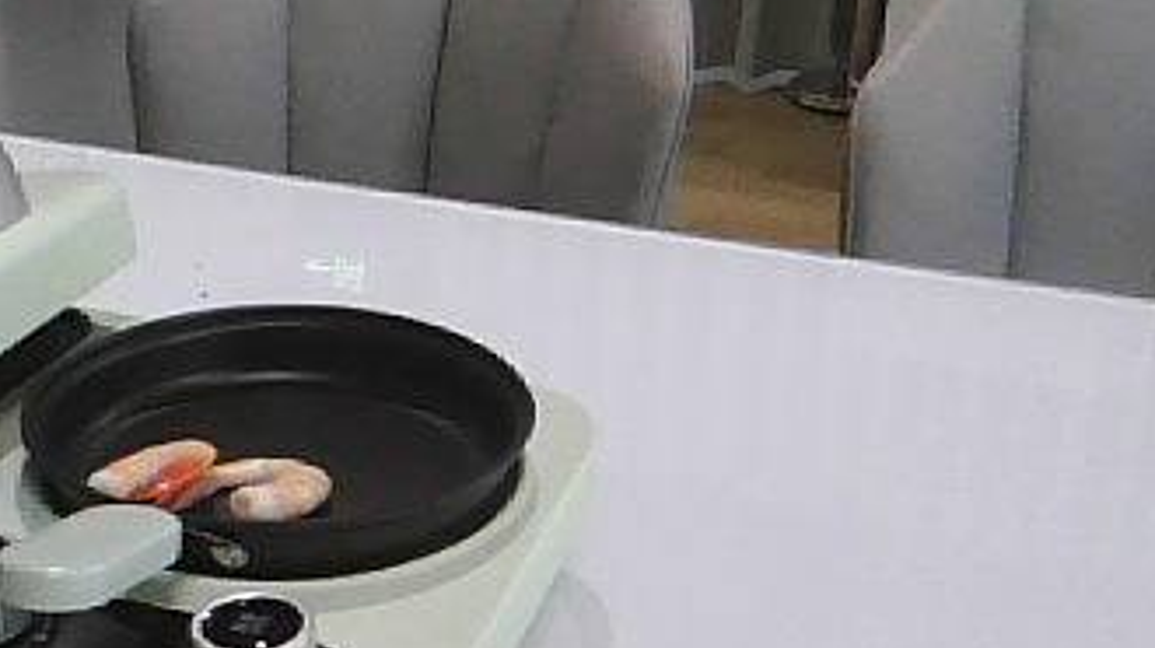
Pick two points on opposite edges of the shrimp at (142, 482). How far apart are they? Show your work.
Actual size ~ 3.4 cm
Edges: (102, 493), (207, 466)
Size in pixels = sqrt((207 - 102)**2 + (493 - 466)**2) = 108 px
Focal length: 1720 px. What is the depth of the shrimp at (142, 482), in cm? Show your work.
Distance = focal length * actual size / size in pixels = 1720 * 3.4 / 108 = 54.1 cm
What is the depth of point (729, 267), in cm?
90.5
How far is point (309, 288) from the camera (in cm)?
86.4
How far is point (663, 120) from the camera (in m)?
1.275
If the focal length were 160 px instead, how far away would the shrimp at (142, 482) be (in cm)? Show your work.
Distance = focal length * actual size / size in pixels = 160 * 3.4 / 108 = 5.0 cm
